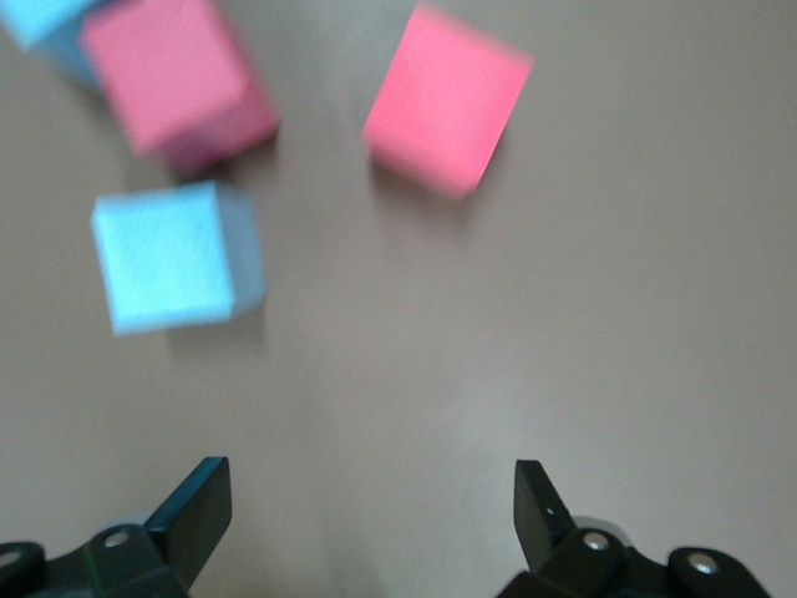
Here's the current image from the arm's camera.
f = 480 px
Suppose a bug flipped the camera feed horizontally. Would the blue block at (x=168, y=257) then show up to the right or left of the red block at (x=446, y=97)?
right

If this photo were rotated 90 degrees clockwise, would the blue block at (x=168, y=257) be below or above the red block at (x=446, y=97)?
above

If the photo is trimmed a little at a time from the top, which of the blue block at (x=168, y=257) or the crimson block at (x=174, y=77) gets cut off first?
the crimson block

For the crimson block at (x=174, y=77) to stay on its side of the gripper but get farther away, must it move left or right in the camera's view?
left

